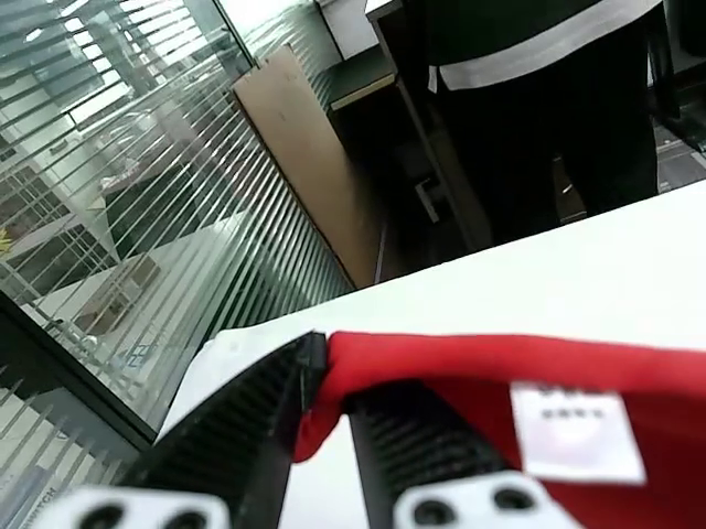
camera-to-point (352, 189) distance	1.77 m
distance camera to point (79, 302)	0.69 m
distance camera to point (268, 24)	1.63 m
point (387, 490) camera distance	0.08 m
distance camera to point (273, 390)	0.10 m
distance camera to point (317, 118)	1.66 m
